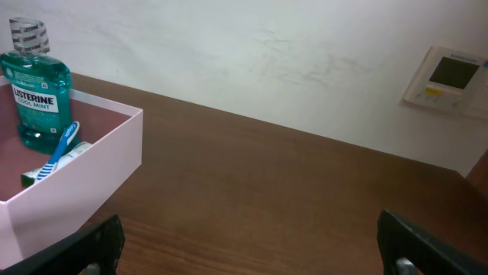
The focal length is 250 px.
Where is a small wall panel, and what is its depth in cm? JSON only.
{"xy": [450, 76], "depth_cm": 52.4}
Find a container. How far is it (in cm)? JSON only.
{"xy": [84, 168], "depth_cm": 24.6}
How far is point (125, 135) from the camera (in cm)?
30.7
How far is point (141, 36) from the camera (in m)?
0.569
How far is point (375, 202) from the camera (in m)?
0.429
